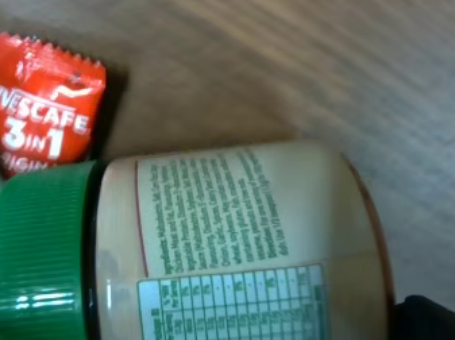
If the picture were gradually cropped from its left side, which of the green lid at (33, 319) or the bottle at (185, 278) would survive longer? the bottle
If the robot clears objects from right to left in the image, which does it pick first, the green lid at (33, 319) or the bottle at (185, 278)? the bottle
